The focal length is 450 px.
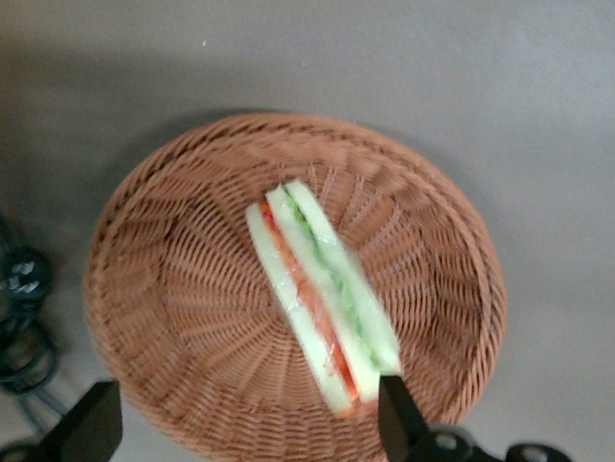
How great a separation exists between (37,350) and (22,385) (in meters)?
0.038

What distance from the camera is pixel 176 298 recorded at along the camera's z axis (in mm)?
358

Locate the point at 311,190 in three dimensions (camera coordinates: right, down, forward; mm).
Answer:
(3, -29, 317)

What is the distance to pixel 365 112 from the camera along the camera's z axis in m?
0.310

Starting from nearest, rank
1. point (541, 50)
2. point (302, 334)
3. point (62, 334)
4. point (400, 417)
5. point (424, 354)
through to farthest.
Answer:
point (400, 417)
point (302, 334)
point (541, 50)
point (424, 354)
point (62, 334)

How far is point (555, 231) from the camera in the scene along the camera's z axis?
0.329m

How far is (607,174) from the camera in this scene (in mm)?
311

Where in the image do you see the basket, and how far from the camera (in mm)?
(171,328), 369 mm

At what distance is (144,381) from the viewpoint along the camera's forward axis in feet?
1.152

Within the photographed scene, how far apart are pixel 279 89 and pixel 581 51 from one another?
198 mm

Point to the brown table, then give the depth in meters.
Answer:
(492, 63), 0.292 meters

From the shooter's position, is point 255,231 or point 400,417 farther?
point 255,231

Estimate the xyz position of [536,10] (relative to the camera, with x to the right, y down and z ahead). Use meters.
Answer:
(0.144, -0.139, 0.279)

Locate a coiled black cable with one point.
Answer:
[20,333]

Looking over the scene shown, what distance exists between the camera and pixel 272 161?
12.20 inches

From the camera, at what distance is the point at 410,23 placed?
287 millimetres

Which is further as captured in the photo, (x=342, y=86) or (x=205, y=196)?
(x=205, y=196)

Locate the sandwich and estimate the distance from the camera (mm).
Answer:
(320,294), 261 mm

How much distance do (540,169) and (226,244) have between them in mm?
235

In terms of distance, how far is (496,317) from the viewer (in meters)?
0.300

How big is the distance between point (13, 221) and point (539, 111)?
408mm
